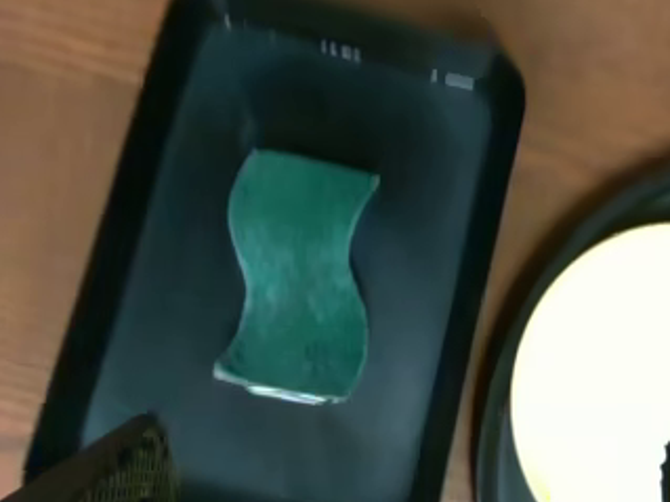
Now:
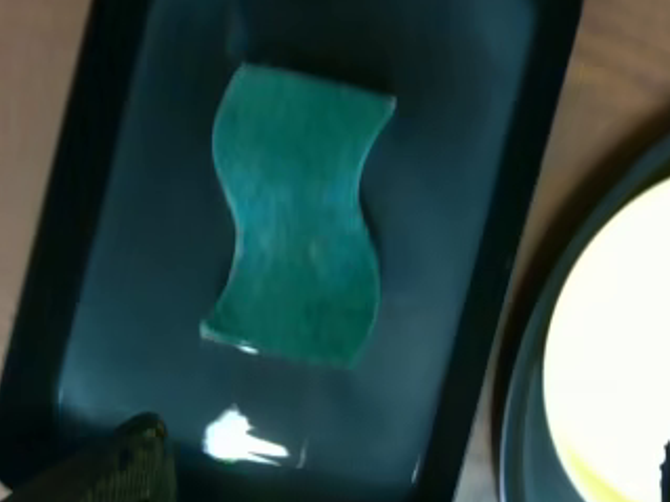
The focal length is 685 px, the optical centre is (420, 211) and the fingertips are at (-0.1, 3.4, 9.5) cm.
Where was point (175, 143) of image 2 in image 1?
[193, 217]
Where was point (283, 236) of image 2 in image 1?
[286, 289]
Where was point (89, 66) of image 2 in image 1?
[130, 155]
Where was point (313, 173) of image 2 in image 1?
[312, 236]
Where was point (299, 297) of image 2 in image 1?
[300, 341]
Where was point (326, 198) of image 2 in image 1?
[322, 257]
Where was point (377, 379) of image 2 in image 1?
[366, 418]
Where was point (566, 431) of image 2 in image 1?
[536, 466]
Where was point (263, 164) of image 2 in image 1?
[270, 230]
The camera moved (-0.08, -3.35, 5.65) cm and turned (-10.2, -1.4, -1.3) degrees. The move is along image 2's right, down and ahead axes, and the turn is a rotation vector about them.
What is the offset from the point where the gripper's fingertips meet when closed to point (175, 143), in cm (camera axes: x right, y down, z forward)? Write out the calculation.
Match in image 1: (193, 217)
Lens distortion: small
Corrected for the turn = (193, 217) rotated by (10.2, 1.4, 1.3) degrees = (210, 89)
Shift in y = 89 − 143 = -54 px
Pixels from centre = 89 − 211 = -122 px
Depth = (focal length × move down − pixels from centre × move ahead) / shift = (685 × (-3.35) − (-122) × 5.65) / (-54) = (-2294.75 − (-689.3)) / (-54) = -1605.45 / (-54) = 29.7 cm
Right of the camera = (x − centre x) × depth / focal length = (175 − 420) × 29.7 / 685 = -10.6 cm
Down from the camera = (y − centre y) × depth / focal length = (143 − 211) × 29.7 / 685 = -2.9 cm
Offset = (right, down, depth) − fingertips = (-10.6, -2.9, 29.7) − (-0.1, 3.4, 9.5) = (-10.5, -6.3, 20.2) cm
Is that point where the fingertips would close? no
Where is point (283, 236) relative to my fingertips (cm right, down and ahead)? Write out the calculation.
Match in image 1: (286, 289)
Lens distortion: small
Corrected for the turn = (286, 289) rotated by (10.2, 1.4, 1.3) degrees = (303, 164)
Shift in y = 164 − 236 = -72 px
Pixels from centre = 164 − 211 = -47 px
Depth = (focal length × move down − pixels from centre × move ahead) / shift = (685 × (-3.35) − (-47) × 5.65) / (-72) = (-2294.75 − (-265.55)) / (-72) = -2029.2 / (-72) = 28.2 cm
Right of the camera = (x − centre x) × depth / focal length = (283 − 420) × 28.2 / 685 = -5.6 cm
Down from the camera = (y − centre y) × depth / focal length = (236 − 211) × 28.2 / 685 = 1.0 cm
Offset = (right, down, depth) − fingertips = (-5.6, 1.0, 28.2) − (-0.1, 3.4, 9.5) = (-5.5, -2.4, 18.7) cm
Is that point where the fingertips would close? no
